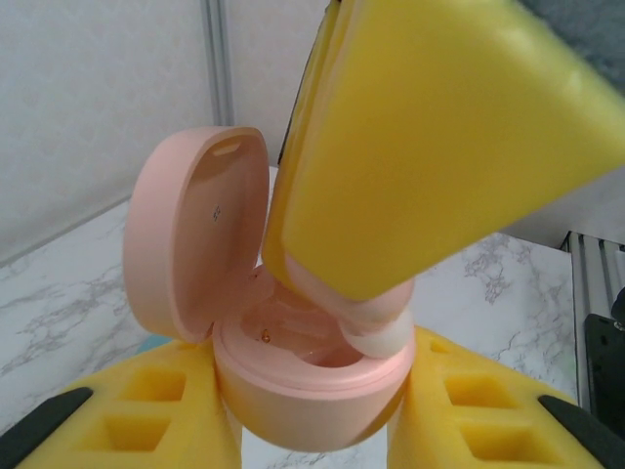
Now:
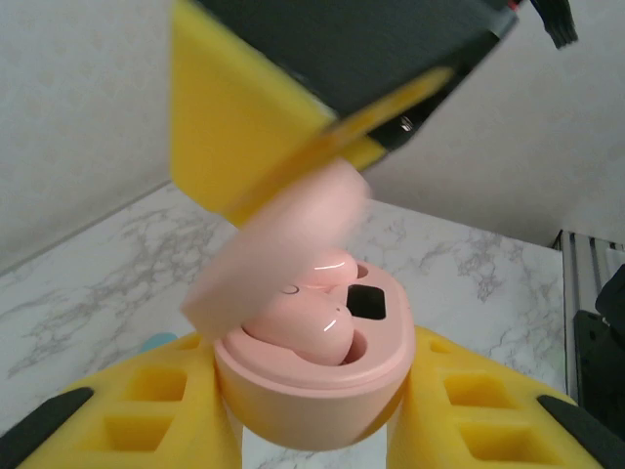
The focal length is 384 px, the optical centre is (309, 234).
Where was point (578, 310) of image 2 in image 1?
[589, 313]
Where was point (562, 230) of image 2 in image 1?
[570, 231]
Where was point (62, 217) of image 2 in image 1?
[59, 210]
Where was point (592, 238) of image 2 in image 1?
[601, 240]
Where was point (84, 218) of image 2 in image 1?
[82, 212]
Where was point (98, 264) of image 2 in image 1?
[96, 259]
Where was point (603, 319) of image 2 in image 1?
[614, 324]
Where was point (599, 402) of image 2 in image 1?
[612, 410]
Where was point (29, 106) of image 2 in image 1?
[27, 95]
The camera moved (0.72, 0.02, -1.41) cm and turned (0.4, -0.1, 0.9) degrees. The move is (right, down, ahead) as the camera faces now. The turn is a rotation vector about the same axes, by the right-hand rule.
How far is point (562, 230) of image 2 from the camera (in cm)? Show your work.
Same point in image 1: (570, 231)
Lens distortion: small
Corrected for the turn = (570, 231) rotated by (-0.4, 0.1, -0.9) degrees = (571, 230)
Parallax in x = 571 - 562 = 9 px, too small to triangulate
Depth ≈ 67.5 cm
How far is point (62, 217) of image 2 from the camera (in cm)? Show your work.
Same point in image 1: (59, 210)
Lens distortion: small
Corrected for the turn = (59, 210) rotated by (-0.4, 0.1, -0.9) degrees = (60, 217)
Parallax in x = 60 - 62 = -2 px, too small to triangulate
Depth ≈ 62.9 cm
